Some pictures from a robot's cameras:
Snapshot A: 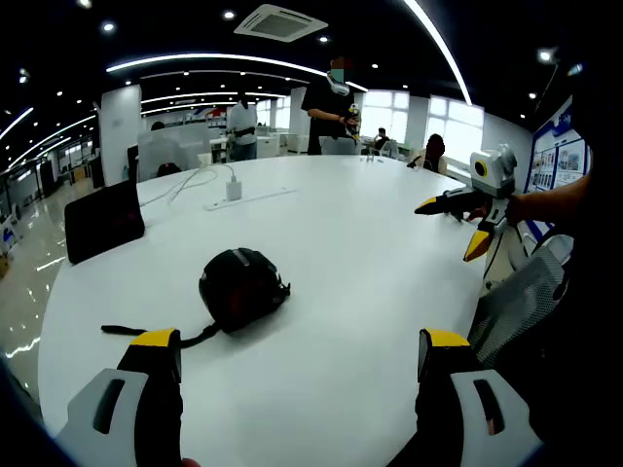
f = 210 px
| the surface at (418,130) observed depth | 442cm |
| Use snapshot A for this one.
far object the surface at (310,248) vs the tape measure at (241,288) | The surface at (310,248) |
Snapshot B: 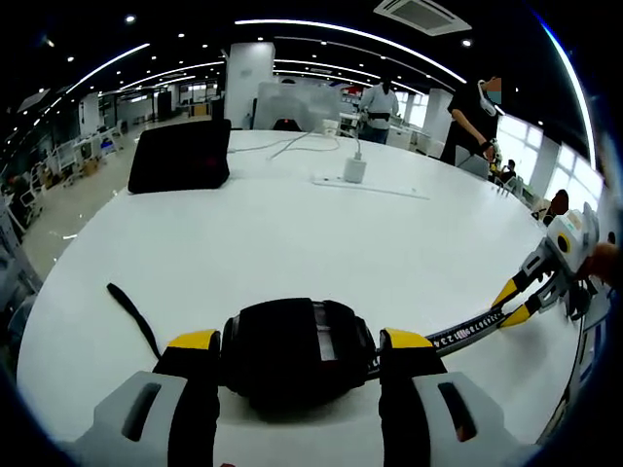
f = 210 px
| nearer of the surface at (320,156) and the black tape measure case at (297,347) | The black tape measure case at (297,347) |
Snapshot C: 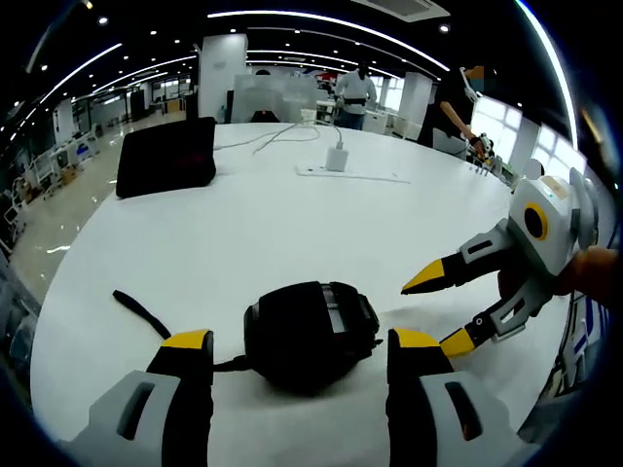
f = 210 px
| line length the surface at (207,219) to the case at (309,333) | 25cm |
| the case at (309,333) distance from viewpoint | 10cm |
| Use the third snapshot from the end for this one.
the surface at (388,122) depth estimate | 506cm |
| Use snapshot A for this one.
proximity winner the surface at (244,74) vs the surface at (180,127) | The surface at (180,127) |
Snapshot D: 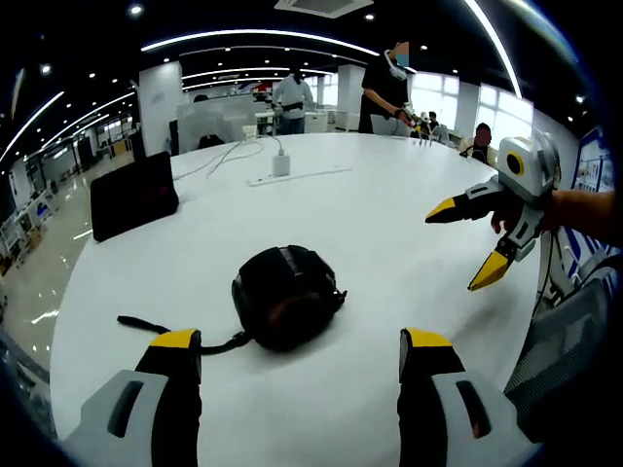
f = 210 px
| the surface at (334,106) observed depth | 548cm |
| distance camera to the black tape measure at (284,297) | 14cm |
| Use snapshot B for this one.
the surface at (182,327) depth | 15cm |
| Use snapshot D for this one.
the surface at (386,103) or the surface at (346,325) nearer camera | The surface at (346,325) |
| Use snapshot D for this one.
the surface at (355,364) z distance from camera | 16cm |
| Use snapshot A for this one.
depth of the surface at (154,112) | 425cm |
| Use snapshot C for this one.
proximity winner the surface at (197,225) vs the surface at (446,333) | The surface at (446,333) |
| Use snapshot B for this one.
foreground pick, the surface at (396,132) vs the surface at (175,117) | The surface at (396,132) |
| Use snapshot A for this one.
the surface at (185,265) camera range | 30cm |
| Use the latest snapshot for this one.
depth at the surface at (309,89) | 264cm |
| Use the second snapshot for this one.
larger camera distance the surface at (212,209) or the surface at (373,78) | The surface at (373,78) |
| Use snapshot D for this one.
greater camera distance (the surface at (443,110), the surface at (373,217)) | The surface at (443,110) |
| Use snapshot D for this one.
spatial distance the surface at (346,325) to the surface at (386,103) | 154cm |
